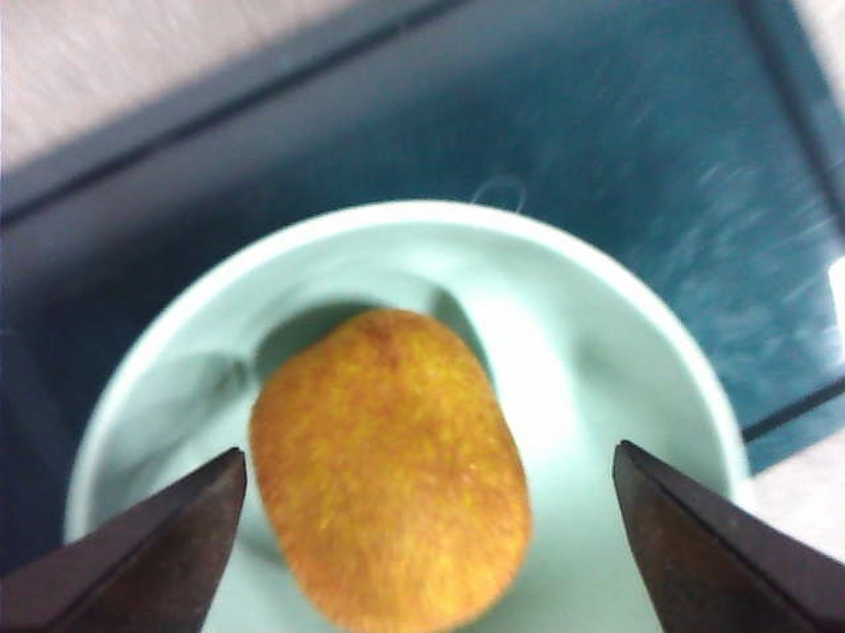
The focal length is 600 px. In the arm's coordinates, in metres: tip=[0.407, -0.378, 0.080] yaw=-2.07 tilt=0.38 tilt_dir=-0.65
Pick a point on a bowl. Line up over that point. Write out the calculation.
Bowl: pixel (590, 361)
Spot straight below the gripper: (437, 460)
Offset right in the picture ≈ 0.042 m
Offset up in the picture ≈ 0.019 m
Picture right, in the arm's axes = (cos(yaw), sin(yaw)) = (cos(-2.07), sin(-2.07)) = (-0.479, -0.878)
Picture up, in the arm's axes = (-sin(yaw), cos(yaw)) = (0.878, -0.479)
Move = offset right × picture right + offset up × picture up = 0.042 × (-0.479, -0.878) + 0.019 × (0.878, -0.479) = (-0.003, -0.046) m
Target = tip + move = (0.407, -0.378) + (-0.003, -0.046) = (0.404, -0.424) m
Length of the move = √((-0.003)² + (-0.046)²) = 0.046 m
Lined up already (within 0.02 m)? 0.046 ≥ 0.02, so no
